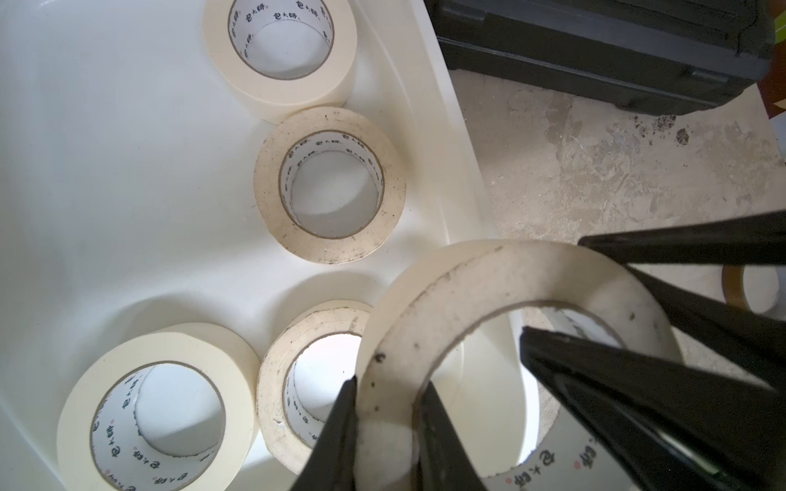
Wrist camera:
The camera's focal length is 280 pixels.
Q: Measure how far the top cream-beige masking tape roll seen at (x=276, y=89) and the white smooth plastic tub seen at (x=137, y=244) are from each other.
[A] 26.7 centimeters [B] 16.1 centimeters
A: B
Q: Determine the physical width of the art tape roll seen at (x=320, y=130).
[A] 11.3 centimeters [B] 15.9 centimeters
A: A
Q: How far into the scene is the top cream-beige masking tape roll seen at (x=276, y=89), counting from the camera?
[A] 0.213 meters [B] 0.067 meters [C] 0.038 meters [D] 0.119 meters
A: A
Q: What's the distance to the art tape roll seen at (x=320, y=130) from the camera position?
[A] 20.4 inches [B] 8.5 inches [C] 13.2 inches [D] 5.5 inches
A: B
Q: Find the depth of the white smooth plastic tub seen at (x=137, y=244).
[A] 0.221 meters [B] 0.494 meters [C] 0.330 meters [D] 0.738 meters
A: A
